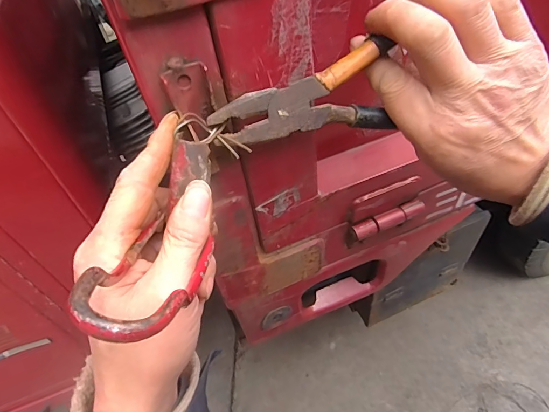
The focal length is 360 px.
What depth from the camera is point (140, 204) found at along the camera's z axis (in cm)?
19.6

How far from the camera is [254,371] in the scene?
95.8cm

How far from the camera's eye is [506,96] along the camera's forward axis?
20.4 centimetres

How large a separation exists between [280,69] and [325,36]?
0.213 ft

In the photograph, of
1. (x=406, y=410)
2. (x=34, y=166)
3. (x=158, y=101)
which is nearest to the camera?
(x=158, y=101)

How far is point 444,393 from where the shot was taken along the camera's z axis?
888 millimetres

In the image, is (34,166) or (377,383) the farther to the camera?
(377,383)

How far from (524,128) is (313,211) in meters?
0.185

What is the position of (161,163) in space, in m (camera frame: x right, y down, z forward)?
(-0.063, -0.023, 0.205)

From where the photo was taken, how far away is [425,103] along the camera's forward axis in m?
0.213

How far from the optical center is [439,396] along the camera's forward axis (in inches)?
34.77

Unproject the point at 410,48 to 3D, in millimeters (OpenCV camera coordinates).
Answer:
(73, -84, 198)

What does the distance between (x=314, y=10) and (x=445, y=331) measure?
1002mm

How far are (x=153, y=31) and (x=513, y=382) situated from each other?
43.53 inches

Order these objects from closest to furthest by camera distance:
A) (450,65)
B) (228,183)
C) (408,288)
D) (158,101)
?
(450,65) < (158,101) < (228,183) < (408,288)

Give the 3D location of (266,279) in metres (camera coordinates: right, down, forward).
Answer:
(-0.009, 0.080, 0.389)

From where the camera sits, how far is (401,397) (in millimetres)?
890

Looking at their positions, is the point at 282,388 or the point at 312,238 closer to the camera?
the point at 312,238

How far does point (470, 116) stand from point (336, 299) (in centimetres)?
35.8

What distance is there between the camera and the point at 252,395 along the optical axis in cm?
91.7

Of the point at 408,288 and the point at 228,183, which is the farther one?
the point at 408,288

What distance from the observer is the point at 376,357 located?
96.1cm

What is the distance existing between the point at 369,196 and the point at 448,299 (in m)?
0.866
